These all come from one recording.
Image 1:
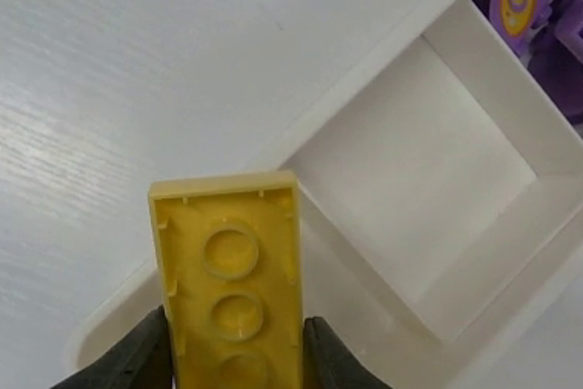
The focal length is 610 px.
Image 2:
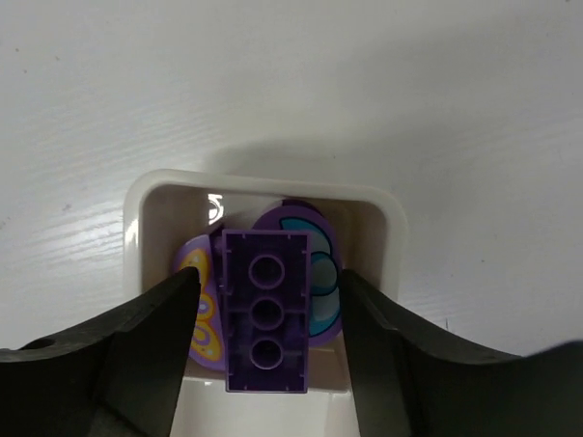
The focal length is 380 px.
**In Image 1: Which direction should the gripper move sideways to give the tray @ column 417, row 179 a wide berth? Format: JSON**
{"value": "left"}

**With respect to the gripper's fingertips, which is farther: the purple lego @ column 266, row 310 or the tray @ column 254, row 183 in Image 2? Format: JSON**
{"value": "tray"}

